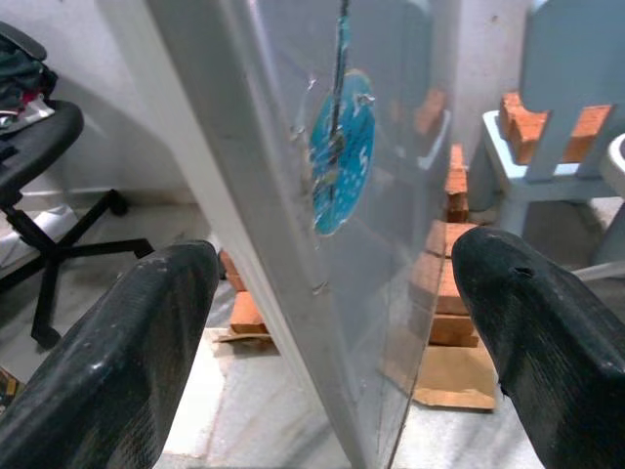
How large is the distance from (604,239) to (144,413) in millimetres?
1070

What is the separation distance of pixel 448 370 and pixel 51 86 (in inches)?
47.88

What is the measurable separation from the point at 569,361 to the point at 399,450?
2.669ft

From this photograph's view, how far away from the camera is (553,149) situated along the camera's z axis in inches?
27.75

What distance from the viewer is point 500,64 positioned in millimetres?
929

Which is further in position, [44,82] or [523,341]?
[44,82]

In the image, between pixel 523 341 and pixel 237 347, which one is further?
pixel 237 347

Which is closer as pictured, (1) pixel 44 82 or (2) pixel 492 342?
(2) pixel 492 342

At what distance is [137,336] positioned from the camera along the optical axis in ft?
0.199

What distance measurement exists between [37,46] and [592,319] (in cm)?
126.0

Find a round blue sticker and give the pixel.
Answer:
[342,161]

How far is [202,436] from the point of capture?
0.844 metres

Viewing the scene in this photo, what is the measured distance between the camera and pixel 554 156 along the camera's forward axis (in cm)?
72.0

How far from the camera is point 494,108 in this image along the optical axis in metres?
1.004

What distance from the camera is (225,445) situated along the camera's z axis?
82.4 centimetres

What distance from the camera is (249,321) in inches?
36.92

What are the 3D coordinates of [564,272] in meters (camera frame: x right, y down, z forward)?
(0.046, 0.007, 0.071)

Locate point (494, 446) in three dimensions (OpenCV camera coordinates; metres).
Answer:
(0.340, 0.400, 0.731)
